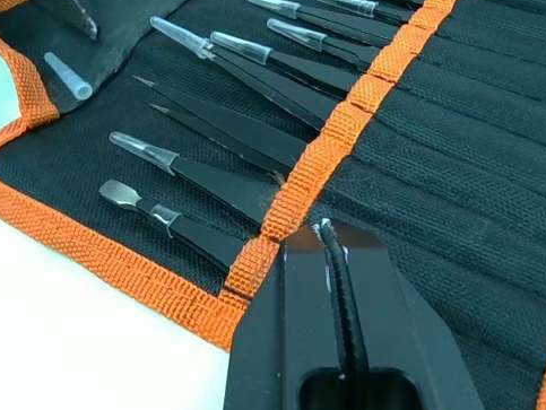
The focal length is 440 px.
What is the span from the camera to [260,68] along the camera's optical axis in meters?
0.140

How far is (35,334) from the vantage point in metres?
0.104

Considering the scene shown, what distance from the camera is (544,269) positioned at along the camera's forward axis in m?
0.094

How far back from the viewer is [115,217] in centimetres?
11.7

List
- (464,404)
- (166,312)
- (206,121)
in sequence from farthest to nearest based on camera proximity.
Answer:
(206,121), (166,312), (464,404)

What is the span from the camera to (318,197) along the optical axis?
0.367 feet

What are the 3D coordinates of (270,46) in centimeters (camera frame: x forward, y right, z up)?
(14.8, -0.1, 5.3)

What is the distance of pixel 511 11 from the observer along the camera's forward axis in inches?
5.64

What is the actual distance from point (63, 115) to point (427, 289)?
12.2cm

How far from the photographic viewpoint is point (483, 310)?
91mm

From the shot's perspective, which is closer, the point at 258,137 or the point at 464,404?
the point at 464,404

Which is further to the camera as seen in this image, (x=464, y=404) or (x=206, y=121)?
(x=206, y=121)

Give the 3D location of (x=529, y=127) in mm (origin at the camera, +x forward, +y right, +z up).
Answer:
(117, 69, 21)

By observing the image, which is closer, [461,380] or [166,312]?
[461,380]

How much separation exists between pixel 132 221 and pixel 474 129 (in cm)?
9.4

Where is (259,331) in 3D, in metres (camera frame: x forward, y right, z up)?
(0.066, -0.002, -0.019)

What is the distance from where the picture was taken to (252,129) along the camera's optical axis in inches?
5.03

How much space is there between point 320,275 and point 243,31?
110 mm

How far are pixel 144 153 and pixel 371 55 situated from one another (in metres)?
0.076

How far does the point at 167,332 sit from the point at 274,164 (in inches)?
1.98

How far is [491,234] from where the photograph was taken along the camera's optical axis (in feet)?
0.329

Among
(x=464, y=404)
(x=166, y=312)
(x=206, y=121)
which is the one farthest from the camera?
(x=206, y=121)

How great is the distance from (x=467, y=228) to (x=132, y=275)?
0.080m
